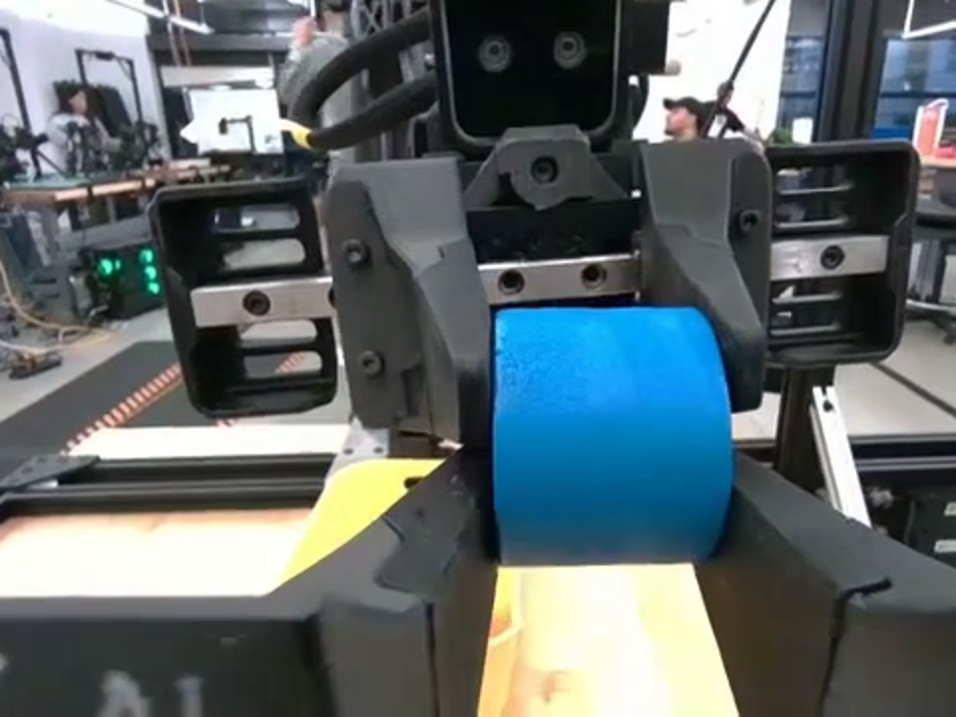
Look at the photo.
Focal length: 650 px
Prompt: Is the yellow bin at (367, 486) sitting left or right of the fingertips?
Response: left

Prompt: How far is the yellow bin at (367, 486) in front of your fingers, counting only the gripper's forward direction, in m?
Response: 0.329 meters

